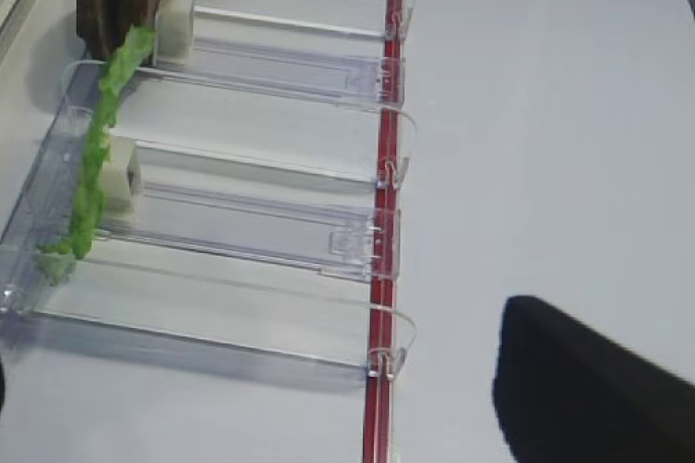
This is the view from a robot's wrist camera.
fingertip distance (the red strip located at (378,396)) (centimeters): 18.9
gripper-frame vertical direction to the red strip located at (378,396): down
